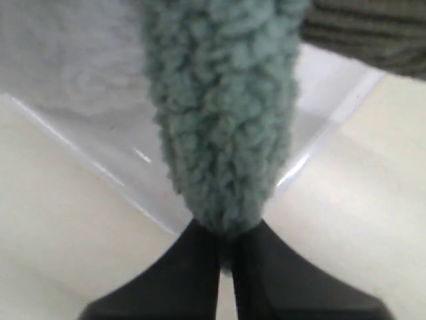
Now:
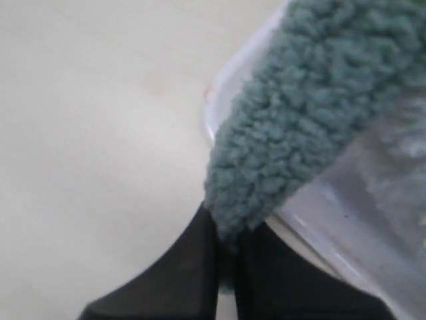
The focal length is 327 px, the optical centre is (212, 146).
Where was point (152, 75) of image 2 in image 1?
out of view
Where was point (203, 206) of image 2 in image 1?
on the gripper
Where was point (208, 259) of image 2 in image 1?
on the gripper
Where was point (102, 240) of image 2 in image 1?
out of view
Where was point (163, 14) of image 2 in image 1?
out of view
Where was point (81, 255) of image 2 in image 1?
out of view
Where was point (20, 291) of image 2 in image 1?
out of view
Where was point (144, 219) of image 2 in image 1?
out of view
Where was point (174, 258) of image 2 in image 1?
on the gripper
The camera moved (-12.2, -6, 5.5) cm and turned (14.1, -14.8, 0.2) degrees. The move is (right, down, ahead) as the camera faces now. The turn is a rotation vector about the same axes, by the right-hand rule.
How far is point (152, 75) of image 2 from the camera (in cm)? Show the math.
In image 1: out of view, so can't triangulate
Estimated depth ≈ 18.5 cm
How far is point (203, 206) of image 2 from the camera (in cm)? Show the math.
In image 1: it moves with the camera, so can't triangulate
Estimated depth ≈ 10.9 cm
